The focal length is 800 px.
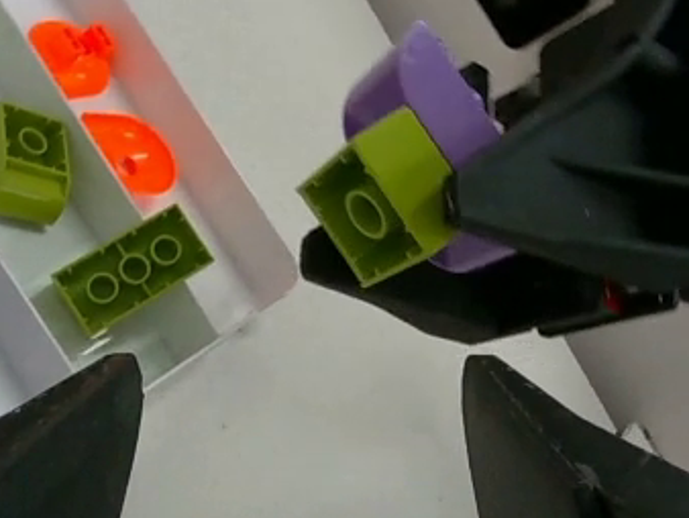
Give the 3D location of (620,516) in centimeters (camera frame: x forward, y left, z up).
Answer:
(7.3, -2.6, -2.4)

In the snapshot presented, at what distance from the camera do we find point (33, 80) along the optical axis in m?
0.38

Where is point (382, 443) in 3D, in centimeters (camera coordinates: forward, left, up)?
(47.5, -2.2, -11.1)

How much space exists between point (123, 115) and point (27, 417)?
32.8 centimetres

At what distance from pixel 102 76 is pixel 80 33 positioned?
25 mm

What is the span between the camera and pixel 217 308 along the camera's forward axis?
0.42 m

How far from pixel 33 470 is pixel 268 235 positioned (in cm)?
34.6

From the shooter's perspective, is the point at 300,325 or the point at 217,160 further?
the point at 300,325

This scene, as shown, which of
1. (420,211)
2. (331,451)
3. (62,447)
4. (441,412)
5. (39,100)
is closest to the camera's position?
(62,447)

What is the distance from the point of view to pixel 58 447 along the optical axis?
10.5 cm

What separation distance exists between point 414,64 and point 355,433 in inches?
11.92

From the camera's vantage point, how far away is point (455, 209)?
179 millimetres

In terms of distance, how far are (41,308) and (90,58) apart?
0.510 feet

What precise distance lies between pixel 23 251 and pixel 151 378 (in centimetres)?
8.1

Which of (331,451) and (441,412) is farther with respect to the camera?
(441,412)

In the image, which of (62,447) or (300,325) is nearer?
(62,447)

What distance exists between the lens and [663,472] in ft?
0.29

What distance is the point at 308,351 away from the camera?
1.527ft

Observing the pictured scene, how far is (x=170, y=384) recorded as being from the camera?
37.9 cm

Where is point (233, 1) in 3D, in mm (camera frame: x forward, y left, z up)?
(602, 83, 193)

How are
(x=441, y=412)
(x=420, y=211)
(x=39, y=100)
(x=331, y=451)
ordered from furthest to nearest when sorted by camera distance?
(x=441, y=412) → (x=331, y=451) → (x=39, y=100) → (x=420, y=211)

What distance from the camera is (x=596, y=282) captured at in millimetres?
242

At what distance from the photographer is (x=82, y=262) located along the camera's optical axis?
344mm
